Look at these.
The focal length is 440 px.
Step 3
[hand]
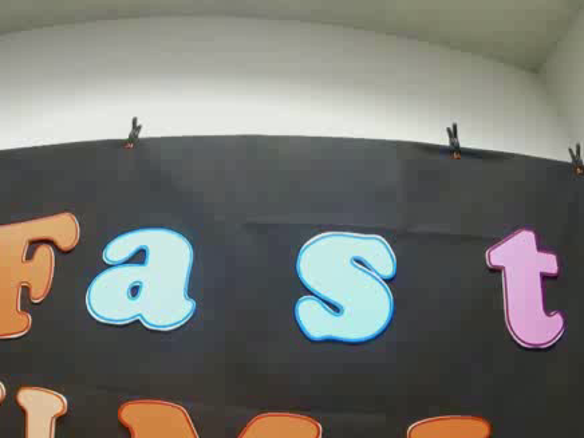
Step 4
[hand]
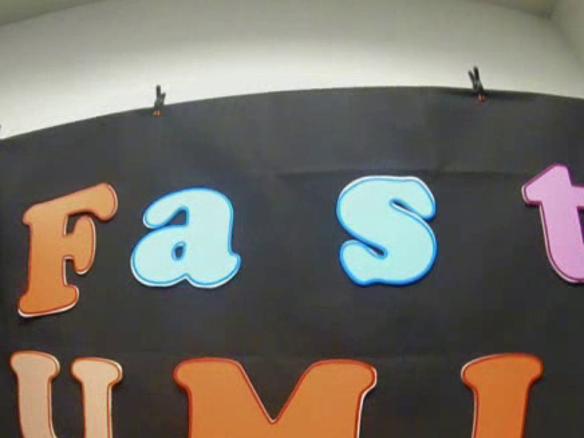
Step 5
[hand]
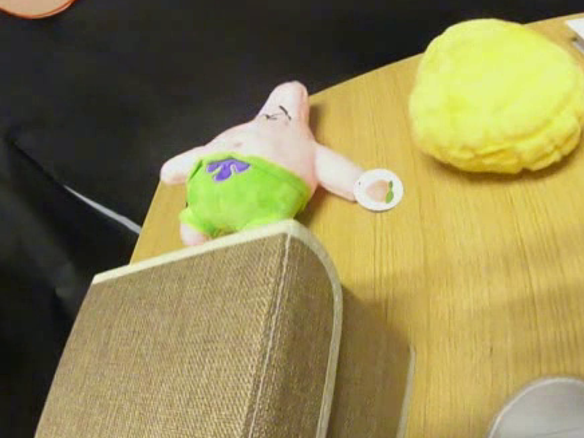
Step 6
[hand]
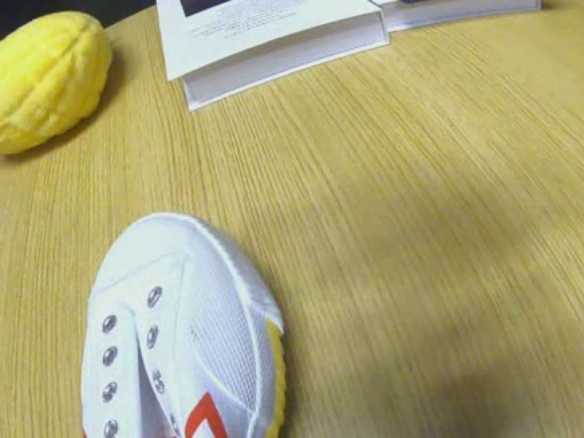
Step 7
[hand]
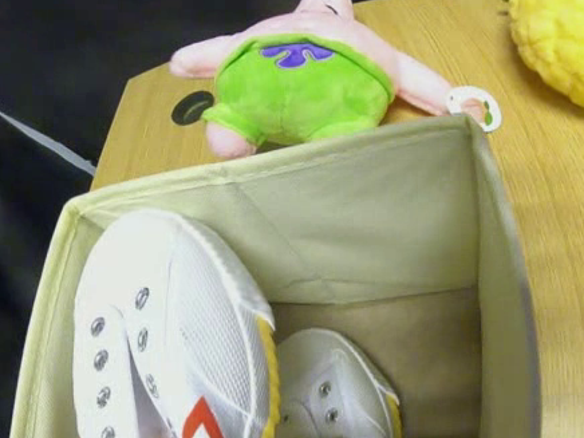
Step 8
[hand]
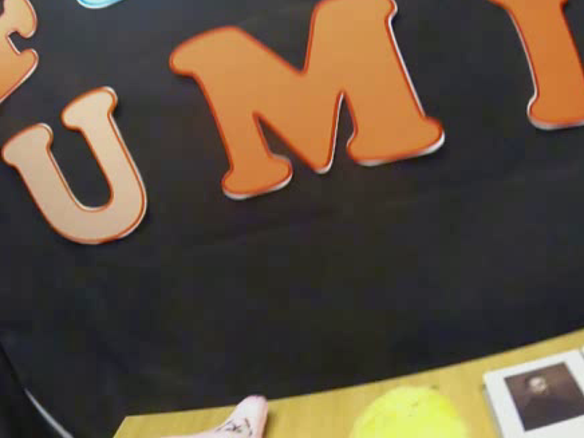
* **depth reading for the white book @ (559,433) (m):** 0.4
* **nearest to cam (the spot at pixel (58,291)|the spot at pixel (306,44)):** spot at pixel (306,44)
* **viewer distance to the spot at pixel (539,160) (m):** 0.6
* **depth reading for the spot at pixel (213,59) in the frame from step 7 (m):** 0.3
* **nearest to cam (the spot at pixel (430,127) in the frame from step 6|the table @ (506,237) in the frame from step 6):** table @ (506,237) in the frame from step 6
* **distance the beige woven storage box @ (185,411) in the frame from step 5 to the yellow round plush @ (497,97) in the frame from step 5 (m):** 0.3
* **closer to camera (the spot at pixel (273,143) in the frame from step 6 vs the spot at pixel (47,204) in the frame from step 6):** spot at pixel (273,143) in the frame from step 6
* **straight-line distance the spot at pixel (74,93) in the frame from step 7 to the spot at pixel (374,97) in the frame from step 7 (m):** 0.7
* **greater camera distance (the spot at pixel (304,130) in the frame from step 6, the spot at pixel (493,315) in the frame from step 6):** spot at pixel (304,130) in the frame from step 6
